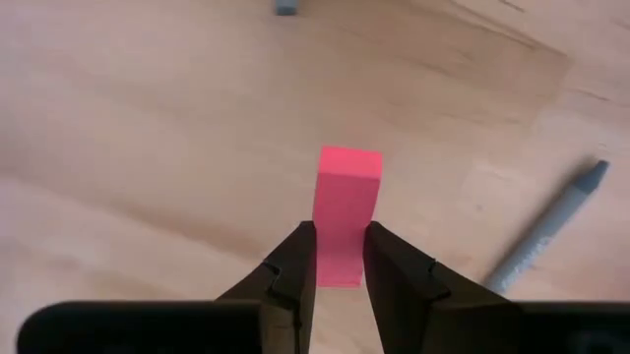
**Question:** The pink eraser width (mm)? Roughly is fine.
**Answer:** Approximately 18 mm

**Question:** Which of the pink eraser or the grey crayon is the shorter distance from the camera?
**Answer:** The pink eraser

